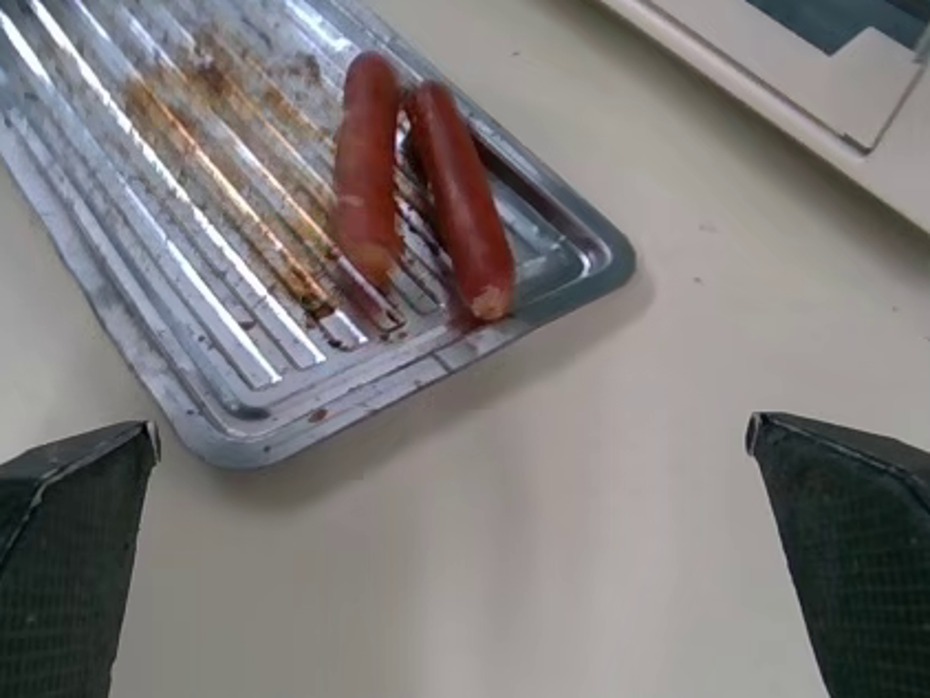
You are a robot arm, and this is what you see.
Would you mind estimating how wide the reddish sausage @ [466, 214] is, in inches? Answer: I'd estimate 0.7 inches.
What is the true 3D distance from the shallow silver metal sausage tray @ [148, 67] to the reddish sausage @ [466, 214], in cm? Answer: Just about 13.9 centimeters.
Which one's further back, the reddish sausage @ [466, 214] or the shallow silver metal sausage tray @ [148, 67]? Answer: The shallow silver metal sausage tray sits farther back.
